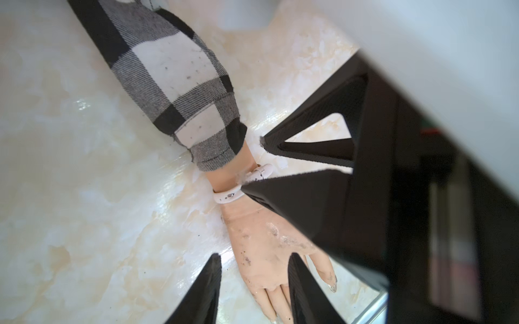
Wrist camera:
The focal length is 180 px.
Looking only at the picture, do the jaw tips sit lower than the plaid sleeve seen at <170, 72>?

Yes.

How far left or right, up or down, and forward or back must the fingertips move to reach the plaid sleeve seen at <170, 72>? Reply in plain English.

That's 5.6cm left, 8.2cm up and 6.6cm forward.

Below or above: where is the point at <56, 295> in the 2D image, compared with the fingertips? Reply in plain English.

In the 2D image, the point at <56, 295> is below the fingertips.

